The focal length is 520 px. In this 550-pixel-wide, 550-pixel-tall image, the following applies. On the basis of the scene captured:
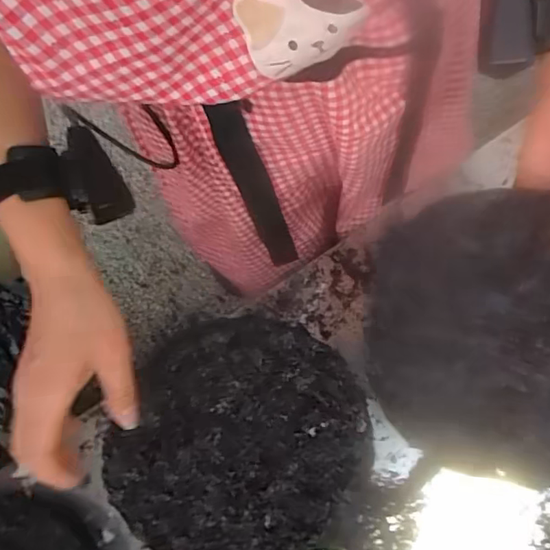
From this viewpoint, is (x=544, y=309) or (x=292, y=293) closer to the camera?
(x=544, y=309)

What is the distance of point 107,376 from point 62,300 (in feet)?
0.187

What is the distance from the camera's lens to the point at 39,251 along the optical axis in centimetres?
36.1

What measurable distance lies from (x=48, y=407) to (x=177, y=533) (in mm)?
162

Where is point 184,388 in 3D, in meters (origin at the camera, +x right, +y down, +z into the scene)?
(-0.072, 0.096, 0.466)

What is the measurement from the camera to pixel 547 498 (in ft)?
1.624

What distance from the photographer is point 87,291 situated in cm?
36.2

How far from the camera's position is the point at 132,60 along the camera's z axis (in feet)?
0.863

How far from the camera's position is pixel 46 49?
0.834 feet

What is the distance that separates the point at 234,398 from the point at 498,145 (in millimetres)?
417

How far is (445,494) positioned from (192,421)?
0.870ft

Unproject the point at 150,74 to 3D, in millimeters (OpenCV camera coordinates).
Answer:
(-60, -103, 275)

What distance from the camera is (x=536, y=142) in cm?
32.9

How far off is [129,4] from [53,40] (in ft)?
0.145

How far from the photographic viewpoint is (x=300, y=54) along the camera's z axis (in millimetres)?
272

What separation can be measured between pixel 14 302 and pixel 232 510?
63.2cm

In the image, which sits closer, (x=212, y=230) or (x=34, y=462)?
(x=34, y=462)

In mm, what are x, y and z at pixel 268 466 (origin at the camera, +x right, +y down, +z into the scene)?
(0, 157, 438)

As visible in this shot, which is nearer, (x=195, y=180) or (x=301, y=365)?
(x=301, y=365)

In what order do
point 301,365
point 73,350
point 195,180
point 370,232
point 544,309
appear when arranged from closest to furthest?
point 544,309 < point 73,350 < point 301,365 < point 195,180 < point 370,232

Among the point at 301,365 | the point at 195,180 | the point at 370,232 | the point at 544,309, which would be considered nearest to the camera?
the point at 544,309

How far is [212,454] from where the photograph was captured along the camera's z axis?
0.448 metres

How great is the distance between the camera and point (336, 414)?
0.443 metres
